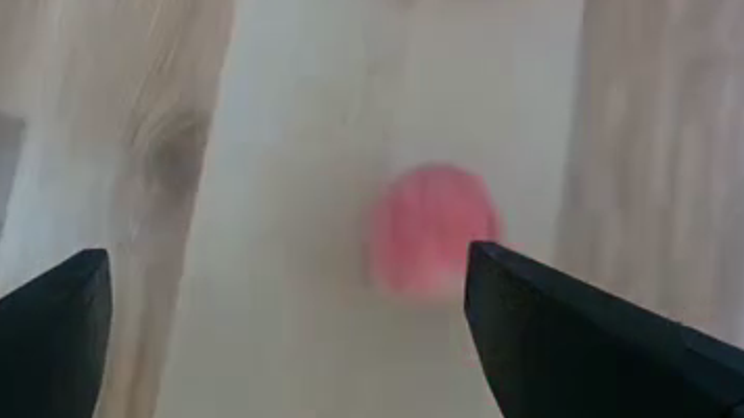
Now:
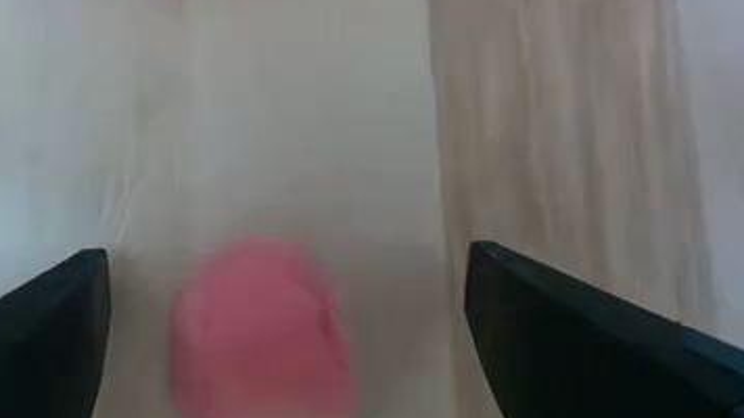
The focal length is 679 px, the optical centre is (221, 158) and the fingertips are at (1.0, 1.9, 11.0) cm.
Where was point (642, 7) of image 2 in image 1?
[732, 75]
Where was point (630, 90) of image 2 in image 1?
[710, 127]
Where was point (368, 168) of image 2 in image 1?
[516, 141]
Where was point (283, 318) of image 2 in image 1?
[460, 215]
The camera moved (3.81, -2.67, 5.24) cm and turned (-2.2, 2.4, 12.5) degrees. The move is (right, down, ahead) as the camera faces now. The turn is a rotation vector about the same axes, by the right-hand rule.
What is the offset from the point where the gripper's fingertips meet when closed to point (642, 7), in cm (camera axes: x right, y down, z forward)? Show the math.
Match in image 1: (732, 75)
Lens distortion: small
With the camera's turn undone = (732, 75) rotated by (2.2, -2.4, -12.5) degrees = (661, -52)
Parallax in y = -52 - 7 = -59 px
Pixels from centre = -52 - 158 = -210 px
Depth = (focal length · move down - pixels from centre · move ahead) / parallax = (679 · (-2.67) - (-210) · 5.24) / (-59) = (-1812.93 - (-1100.4)) / (-59) = -712.53 / (-59) = 12.1 cm
Right of the camera = (x - centre x) · depth / focal length = (642 - 221) · 12.1 / 679 = 7.5 cm
Down from the camera = (y - centre y) · depth / focal length = (7 - 158) · 12.1 / 679 = -2.7 cm
Offset = (right, down, depth) - fingertips = (7.5, -2.7, 12.1) - (1.0, 1.9, 11.0) = (6.5, -4.6, 1.1) cm
Would the fingertips close on that exact spot? no
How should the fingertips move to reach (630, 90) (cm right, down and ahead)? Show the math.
Match in image 1: (710, 127)
Lens distortion: small
With the camera's turn undone = (710, 127) rotated by (2.2, -2.4, -12.5) degrees = (650, 2)
Parallax in y = 2 - 90 = -88 px
Pixels from centre = 2 - 158 = -156 px
Depth = (focal length · move down - pixels from centre · move ahead) / parallax = (679 · (-2.67) - (-156) · 5.24) / (-88) = (-1812.93 - (-817.44)) / (-88) = -995.49 / (-88) = 11.3 cm
Right of the camera = (x - centre x) · depth / focal length = (630 - 221) · 11.3 / 679 = 6.8 cm
Down from the camera = (y - centre y) · depth / focal length = (90 - 158) · 11.3 / 679 = -1.1 cm
Offset = (right, down, depth) - fingertips = (6.8, -1.1, 11.3) - (1.0, 1.9, 11.0) = (5.8, -3.0, 0.3) cm
Would the fingertips close on that exact spot? no
